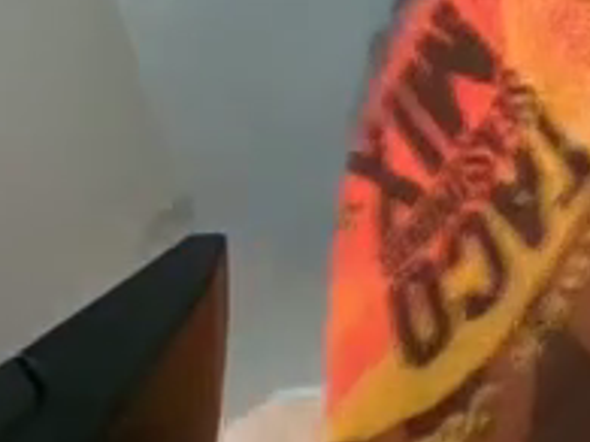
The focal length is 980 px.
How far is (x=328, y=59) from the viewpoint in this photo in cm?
19.6

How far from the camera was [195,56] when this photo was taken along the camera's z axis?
207 mm

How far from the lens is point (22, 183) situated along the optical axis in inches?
6.87

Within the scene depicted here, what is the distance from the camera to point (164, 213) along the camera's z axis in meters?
0.22

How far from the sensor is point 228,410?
23.9cm

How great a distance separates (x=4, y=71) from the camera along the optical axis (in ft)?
0.57

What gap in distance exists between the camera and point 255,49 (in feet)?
0.66

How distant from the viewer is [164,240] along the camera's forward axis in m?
0.21

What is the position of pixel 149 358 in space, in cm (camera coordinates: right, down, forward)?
(-1.1, 1.0, 7.7)
